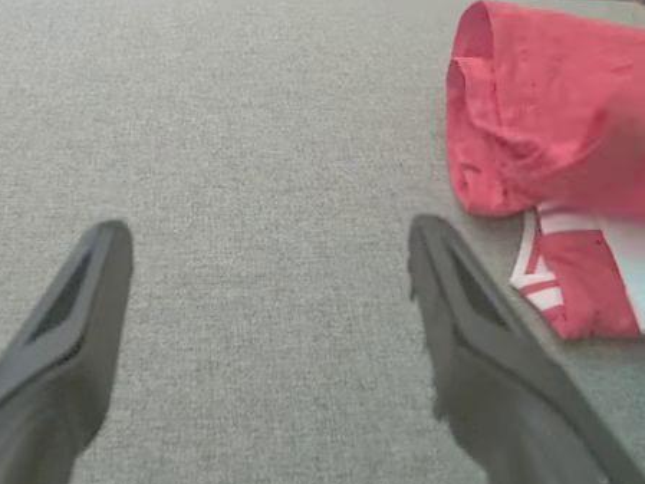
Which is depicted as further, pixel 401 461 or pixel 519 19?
pixel 519 19

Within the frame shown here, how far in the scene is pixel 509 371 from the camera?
0.258 feet

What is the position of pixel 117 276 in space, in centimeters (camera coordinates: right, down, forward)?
(-2.9, 0.5, 9.8)

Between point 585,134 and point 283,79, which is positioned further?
point 283,79

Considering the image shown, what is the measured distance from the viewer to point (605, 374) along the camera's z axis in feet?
0.878

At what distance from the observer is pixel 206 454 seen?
0.232 m

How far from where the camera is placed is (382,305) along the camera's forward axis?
0.903 ft

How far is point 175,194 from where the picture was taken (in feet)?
0.997

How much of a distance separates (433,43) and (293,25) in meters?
0.090

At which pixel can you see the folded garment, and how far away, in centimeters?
[639, 132], 27.0 centimeters

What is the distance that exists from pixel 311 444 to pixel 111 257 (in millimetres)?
156

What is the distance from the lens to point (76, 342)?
83 millimetres

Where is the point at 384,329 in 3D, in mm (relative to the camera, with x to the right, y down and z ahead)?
(22, 31, 268)

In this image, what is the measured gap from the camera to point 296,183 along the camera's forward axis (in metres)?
0.317

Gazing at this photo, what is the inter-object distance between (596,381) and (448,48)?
23.7cm

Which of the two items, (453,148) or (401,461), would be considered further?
(453,148)

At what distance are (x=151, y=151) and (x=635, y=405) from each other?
0.219 metres

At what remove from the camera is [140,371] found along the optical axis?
0.246 metres
